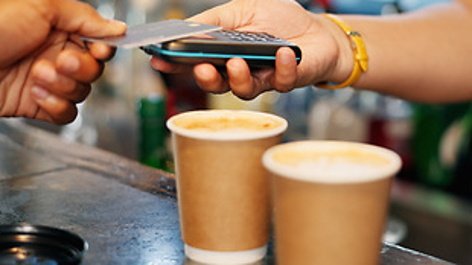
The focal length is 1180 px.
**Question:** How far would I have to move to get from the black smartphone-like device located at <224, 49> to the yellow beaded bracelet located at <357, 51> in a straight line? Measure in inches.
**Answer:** 8 in

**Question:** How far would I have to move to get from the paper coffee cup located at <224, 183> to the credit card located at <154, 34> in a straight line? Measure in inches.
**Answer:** 5 in

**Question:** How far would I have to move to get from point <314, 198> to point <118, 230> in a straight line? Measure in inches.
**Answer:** 8 in

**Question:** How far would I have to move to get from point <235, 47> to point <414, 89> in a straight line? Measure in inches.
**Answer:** 13 in

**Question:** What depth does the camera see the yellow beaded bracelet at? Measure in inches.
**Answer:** 41 in

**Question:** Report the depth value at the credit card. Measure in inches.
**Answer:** 33 in

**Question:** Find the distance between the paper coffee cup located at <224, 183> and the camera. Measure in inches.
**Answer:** 32 in

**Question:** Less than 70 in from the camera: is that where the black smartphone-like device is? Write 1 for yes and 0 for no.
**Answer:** 1

